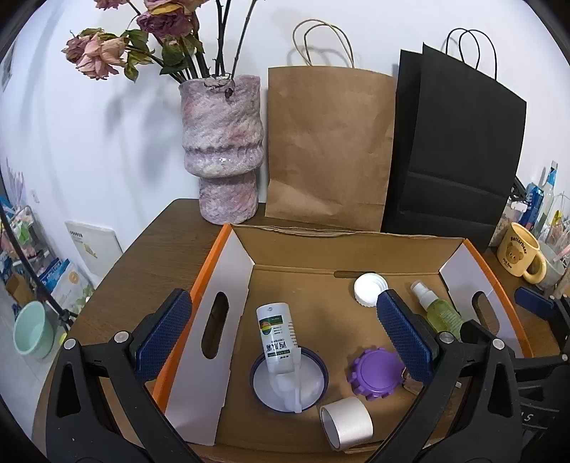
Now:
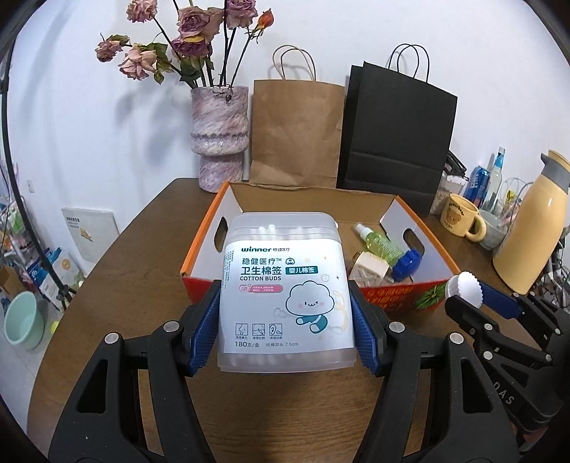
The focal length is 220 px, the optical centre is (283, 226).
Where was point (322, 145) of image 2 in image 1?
[367, 161]
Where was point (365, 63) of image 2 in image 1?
[426, 47]
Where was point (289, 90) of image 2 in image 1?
[318, 82]
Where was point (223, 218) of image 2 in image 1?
[220, 294]
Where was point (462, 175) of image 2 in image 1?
[525, 200]
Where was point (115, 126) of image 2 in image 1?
[105, 135]
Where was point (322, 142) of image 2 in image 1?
[366, 156]
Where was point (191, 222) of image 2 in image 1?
[183, 277]
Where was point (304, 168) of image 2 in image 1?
[341, 193]
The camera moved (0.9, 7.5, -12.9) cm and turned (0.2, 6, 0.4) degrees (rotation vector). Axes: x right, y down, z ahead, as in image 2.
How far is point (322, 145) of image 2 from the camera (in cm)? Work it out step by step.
Same point in image 1: (367, 161)
Lens distortion: too large to triangulate
Depth ≈ 45.1 cm
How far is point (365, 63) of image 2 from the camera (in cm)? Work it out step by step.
Same point in image 1: (426, 47)
Lens distortion: too large to triangulate
Depth ≈ 32.2 cm
